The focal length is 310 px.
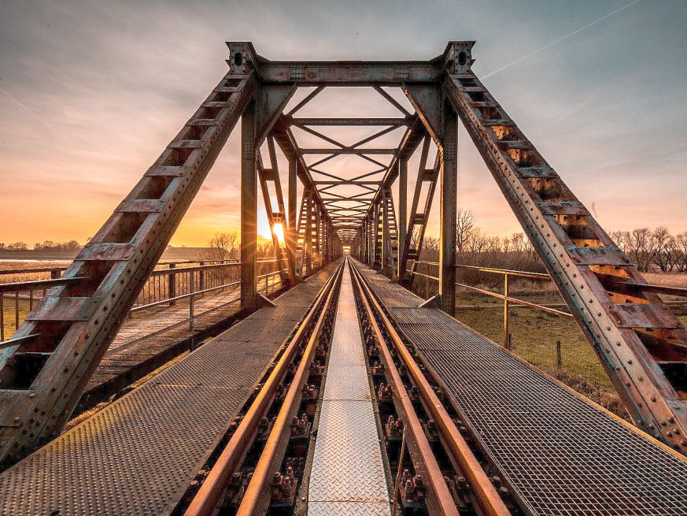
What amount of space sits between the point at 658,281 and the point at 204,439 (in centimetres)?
3835

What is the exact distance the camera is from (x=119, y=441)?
2.20 meters

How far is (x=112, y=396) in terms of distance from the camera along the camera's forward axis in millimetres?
3512

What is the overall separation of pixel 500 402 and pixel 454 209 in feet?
15.3

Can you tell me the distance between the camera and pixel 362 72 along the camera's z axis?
687cm

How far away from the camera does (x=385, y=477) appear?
2.02 m

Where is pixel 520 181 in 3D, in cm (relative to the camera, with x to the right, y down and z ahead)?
(229, -99, 400)

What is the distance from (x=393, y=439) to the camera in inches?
95.5

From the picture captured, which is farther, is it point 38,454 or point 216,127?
point 216,127

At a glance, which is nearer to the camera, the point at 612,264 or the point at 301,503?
the point at 301,503

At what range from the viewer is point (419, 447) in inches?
83.2

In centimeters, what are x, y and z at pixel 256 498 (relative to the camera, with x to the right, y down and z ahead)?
(-46, 128, 165)

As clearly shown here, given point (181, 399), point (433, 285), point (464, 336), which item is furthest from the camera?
point (433, 285)

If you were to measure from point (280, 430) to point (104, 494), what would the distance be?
3.39 ft

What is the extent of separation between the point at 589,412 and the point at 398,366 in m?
1.88

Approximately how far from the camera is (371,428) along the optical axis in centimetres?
257

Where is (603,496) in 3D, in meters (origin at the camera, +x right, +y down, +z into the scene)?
(1.50, 1.37, 1.78)

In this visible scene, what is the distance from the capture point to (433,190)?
7.85 meters

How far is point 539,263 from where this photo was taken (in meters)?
27.3

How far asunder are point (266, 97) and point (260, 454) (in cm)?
688

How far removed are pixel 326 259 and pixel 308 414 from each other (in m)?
30.0

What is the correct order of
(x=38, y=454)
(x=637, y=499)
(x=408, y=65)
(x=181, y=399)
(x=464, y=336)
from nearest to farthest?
(x=637, y=499), (x=38, y=454), (x=181, y=399), (x=464, y=336), (x=408, y=65)

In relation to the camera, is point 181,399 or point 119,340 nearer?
point 181,399
